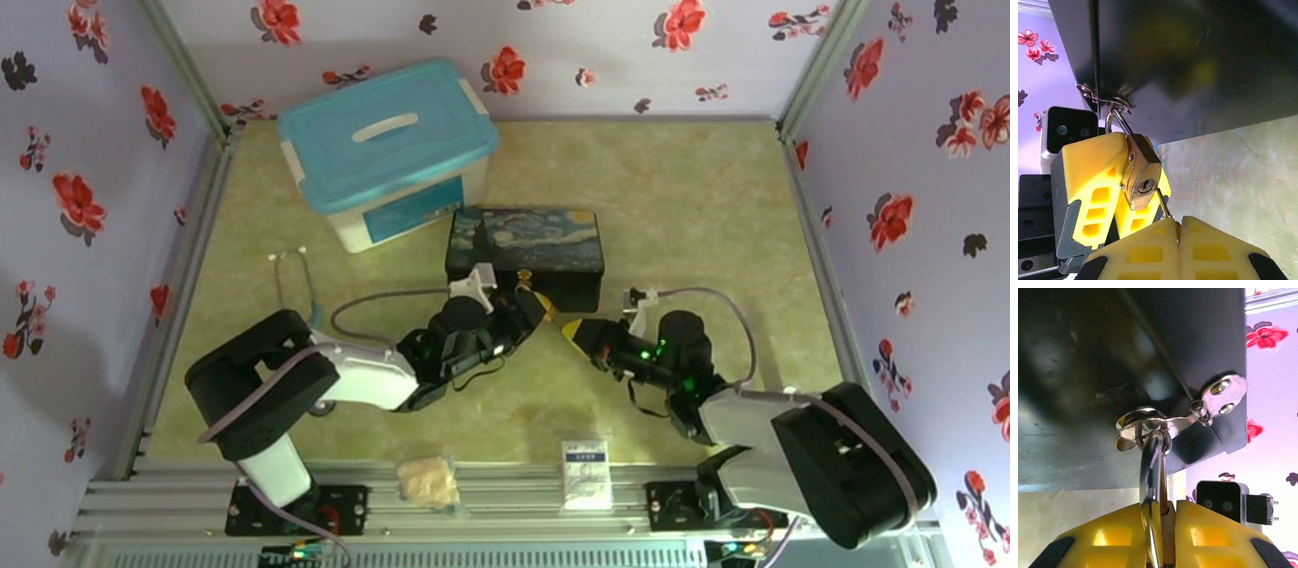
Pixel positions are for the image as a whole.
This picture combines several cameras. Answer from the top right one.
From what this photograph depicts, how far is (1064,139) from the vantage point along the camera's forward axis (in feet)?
0.619

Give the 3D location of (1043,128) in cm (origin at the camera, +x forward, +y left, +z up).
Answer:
(18.9, 9.2, 1.0)

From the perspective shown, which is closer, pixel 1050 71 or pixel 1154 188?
pixel 1154 188

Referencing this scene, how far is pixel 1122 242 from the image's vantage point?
7.2 cm

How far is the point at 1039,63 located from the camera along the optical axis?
76.5cm

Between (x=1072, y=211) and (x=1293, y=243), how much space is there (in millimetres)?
146

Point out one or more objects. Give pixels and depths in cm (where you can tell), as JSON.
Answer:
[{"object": "thin silvery key", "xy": [1164, 204]}, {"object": "brass padlock", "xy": [1140, 172], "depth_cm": 10.3}]

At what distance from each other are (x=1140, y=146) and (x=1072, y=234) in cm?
5.9

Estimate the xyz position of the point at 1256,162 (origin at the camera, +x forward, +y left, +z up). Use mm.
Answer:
(194, -86, -20)

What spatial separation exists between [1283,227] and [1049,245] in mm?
161

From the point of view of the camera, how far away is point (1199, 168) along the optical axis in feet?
1.025

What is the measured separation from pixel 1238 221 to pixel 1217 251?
16.4 centimetres

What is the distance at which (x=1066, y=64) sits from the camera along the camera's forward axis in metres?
0.785

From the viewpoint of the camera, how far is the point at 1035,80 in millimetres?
759

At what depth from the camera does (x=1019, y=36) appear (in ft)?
2.487

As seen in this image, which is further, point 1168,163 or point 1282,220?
point 1168,163

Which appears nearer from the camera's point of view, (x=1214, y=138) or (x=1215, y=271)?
(x=1215, y=271)

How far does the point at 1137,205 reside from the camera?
0.115m
